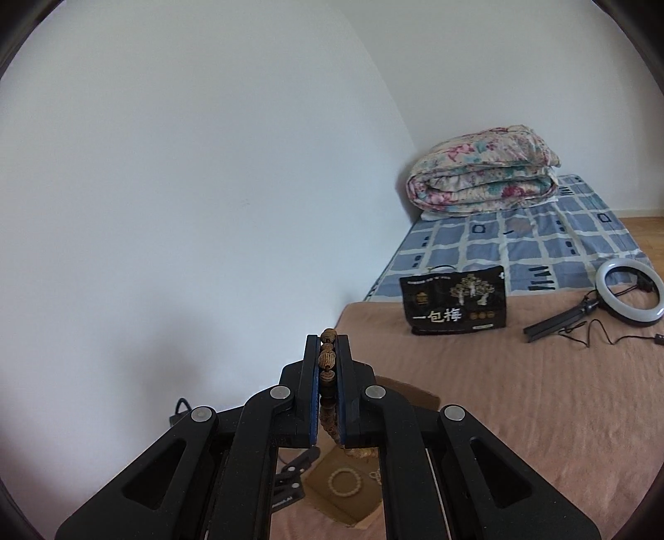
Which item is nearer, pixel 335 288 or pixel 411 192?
pixel 335 288

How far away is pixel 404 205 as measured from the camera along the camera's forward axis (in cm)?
113.7

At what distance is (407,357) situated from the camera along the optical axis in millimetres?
529

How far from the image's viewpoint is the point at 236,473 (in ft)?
0.15

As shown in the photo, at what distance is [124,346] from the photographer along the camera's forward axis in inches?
12.88

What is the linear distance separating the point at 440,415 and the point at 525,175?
43.86 inches

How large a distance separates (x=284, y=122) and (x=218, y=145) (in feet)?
0.77

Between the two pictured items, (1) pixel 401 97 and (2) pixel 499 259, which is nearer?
(2) pixel 499 259

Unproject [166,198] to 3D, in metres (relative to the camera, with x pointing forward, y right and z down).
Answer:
(0.396, -0.303, -0.145)

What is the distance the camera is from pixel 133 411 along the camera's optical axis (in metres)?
0.32

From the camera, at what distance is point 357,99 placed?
92.2cm

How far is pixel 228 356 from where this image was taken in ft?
1.60

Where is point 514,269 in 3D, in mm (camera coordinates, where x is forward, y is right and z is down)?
(591, 539, -18)

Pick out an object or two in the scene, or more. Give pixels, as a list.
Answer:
- brown bead strand (327, 359)

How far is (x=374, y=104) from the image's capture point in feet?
3.38

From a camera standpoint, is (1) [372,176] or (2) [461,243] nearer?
(2) [461,243]

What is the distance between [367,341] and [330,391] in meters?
0.55

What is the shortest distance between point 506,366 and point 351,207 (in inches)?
25.79
